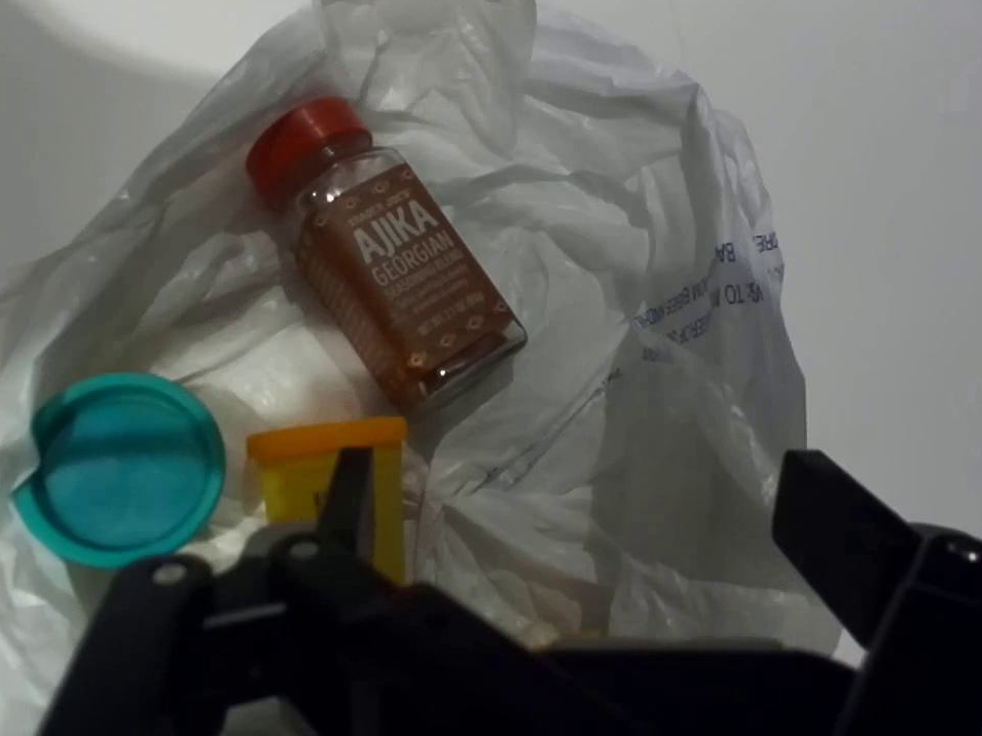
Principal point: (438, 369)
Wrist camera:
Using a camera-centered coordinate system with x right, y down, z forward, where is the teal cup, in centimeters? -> (-7.9, 2.5, 19.2)
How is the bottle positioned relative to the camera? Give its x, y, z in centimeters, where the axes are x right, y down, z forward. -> (-1.0, -3.0, 23.3)
